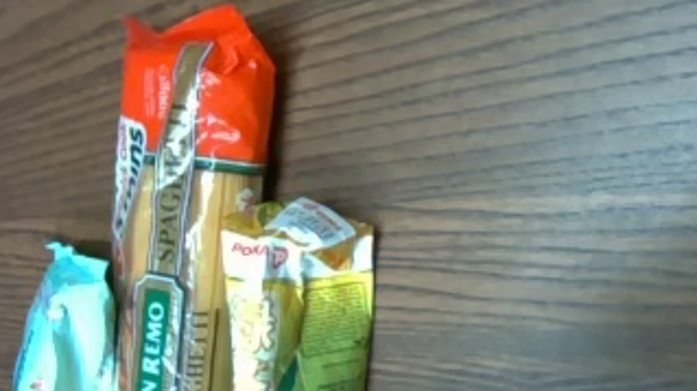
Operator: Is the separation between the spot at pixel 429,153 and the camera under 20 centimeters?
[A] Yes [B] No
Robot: [B] No
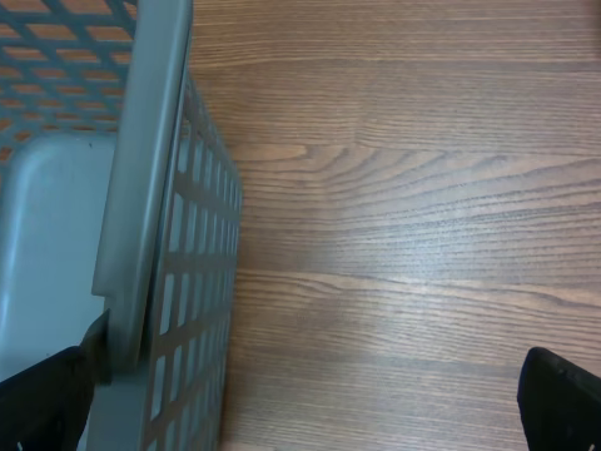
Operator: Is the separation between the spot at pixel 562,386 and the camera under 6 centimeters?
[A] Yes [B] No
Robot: [B] No
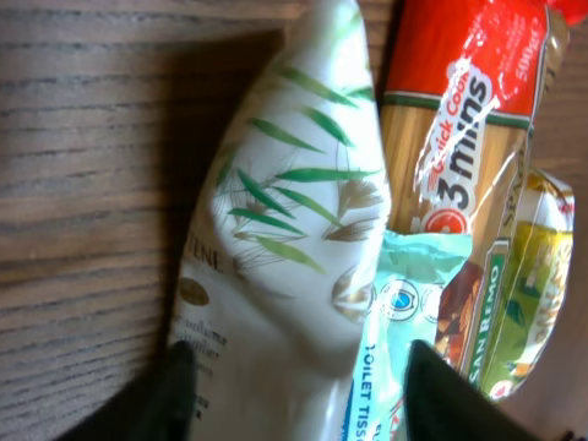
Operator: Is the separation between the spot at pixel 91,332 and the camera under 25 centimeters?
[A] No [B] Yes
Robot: [B] Yes
